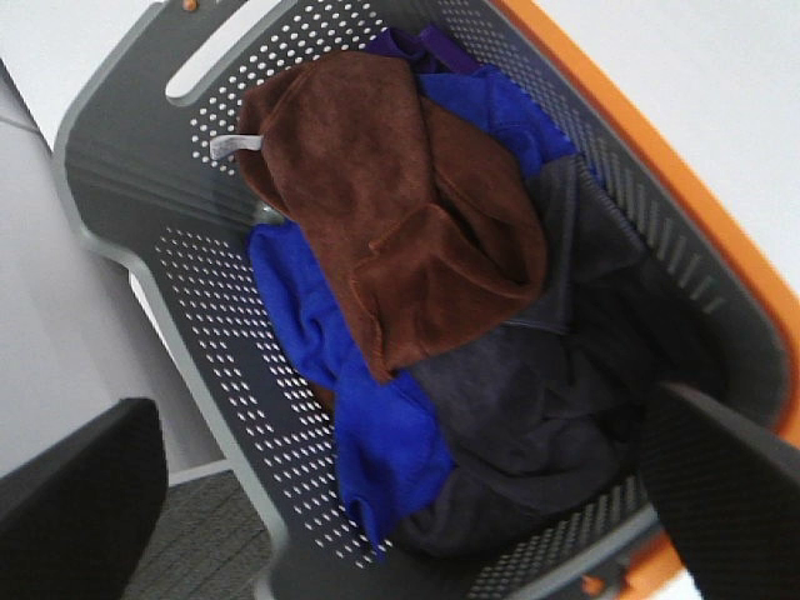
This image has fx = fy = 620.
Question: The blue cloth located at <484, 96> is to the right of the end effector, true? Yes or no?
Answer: yes

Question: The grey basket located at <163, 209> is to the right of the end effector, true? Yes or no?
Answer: no

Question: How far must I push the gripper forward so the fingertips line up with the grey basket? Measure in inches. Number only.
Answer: 13.1

